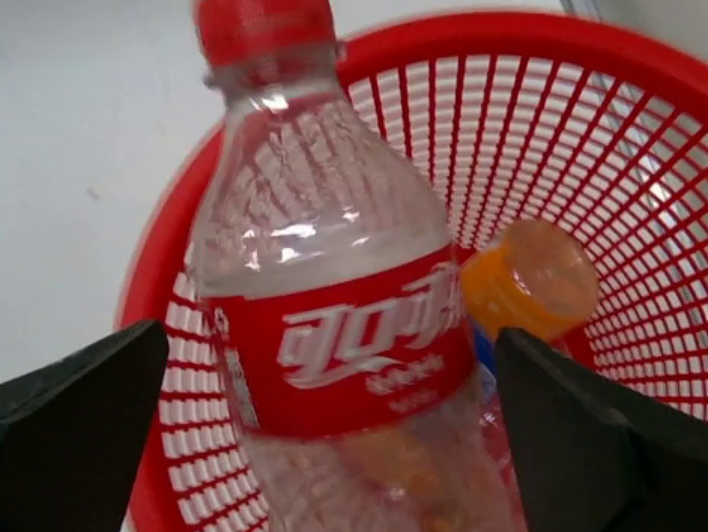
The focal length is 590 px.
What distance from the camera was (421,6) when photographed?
1.543ft

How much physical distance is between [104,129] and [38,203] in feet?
0.256

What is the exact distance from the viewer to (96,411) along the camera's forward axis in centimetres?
11.1

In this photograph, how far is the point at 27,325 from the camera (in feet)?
1.442

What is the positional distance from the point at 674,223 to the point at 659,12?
0.812 ft

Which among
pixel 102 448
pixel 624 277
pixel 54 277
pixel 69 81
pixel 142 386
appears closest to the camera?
pixel 102 448

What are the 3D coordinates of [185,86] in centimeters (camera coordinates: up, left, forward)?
(14.4, 13.5, 47.3)

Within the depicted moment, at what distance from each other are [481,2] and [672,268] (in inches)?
11.42

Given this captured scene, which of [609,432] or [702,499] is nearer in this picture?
[702,499]

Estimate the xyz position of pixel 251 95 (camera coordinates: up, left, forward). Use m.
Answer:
(0.040, 0.024, 0.139)

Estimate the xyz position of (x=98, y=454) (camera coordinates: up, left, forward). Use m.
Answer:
(-0.036, 0.049, 0.112)

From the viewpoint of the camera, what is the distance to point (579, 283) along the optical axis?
0.285 meters

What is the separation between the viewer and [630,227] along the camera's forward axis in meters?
0.280

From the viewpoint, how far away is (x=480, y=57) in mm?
232

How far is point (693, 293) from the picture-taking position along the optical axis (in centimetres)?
26.1

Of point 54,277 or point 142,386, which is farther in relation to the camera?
point 54,277

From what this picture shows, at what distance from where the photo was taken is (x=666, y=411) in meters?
0.092

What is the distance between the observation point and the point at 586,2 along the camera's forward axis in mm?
486

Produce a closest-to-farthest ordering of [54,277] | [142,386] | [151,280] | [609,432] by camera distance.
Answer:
[609,432] < [142,386] < [151,280] < [54,277]

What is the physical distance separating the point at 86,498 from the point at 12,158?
0.451 metres

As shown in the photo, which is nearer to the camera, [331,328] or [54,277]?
[331,328]

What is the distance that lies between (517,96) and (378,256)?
152 mm

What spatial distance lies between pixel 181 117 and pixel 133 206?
80mm
